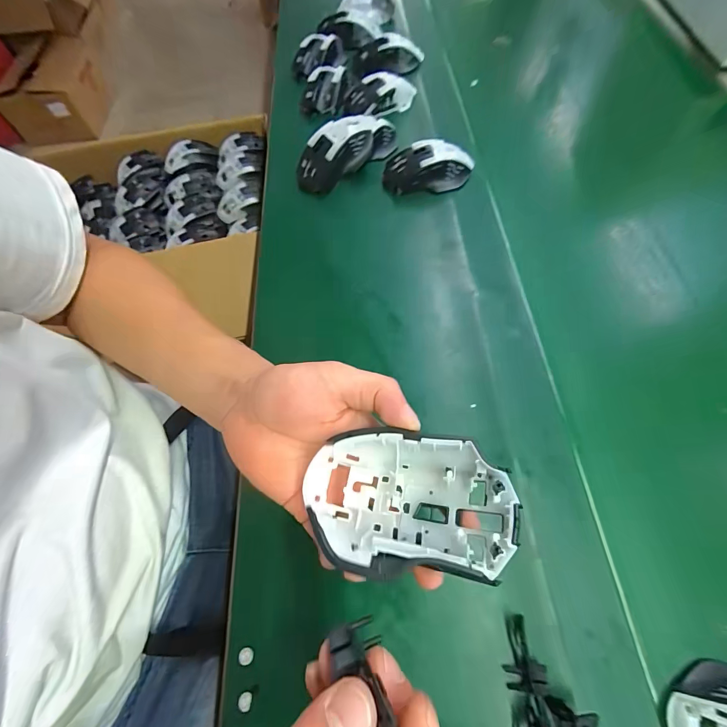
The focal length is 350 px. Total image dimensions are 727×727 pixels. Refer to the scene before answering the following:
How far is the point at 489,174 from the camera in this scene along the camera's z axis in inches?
39.58

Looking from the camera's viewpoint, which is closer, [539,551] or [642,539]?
[539,551]

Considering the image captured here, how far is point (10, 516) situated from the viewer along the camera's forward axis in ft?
0.771

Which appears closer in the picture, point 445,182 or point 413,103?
point 445,182

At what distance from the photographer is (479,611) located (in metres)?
0.261

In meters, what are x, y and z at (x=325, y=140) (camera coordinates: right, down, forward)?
(-0.048, -0.283, 0.442)

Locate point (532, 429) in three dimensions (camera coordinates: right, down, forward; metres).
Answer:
(0.154, 0.060, 0.318)

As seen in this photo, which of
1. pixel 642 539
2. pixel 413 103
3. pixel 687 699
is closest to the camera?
pixel 687 699

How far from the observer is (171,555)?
0.328 meters

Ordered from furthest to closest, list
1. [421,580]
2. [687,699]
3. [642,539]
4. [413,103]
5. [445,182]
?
[642,539]
[413,103]
[445,182]
[687,699]
[421,580]

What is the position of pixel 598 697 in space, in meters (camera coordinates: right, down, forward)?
(0.160, 0.228, 0.238)

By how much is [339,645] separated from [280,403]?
12.5 centimetres

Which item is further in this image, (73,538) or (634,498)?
(634,498)

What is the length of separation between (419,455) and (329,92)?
577 mm

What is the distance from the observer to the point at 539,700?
23.9cm

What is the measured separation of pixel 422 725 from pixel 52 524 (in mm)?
277

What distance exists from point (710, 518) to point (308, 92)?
99.4 centimetres

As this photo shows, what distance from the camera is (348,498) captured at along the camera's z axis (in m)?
0.206

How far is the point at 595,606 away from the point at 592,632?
0.056ft

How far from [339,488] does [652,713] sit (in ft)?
0.852

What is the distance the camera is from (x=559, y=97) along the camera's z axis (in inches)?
31.53

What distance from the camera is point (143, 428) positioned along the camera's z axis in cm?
34.3

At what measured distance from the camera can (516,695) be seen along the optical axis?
24.7cm
